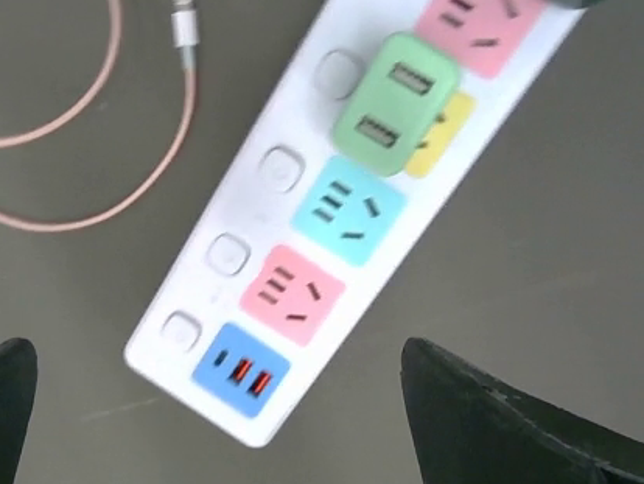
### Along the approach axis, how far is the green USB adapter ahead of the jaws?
About 76mm.

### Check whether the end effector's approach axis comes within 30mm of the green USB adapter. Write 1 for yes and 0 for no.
0

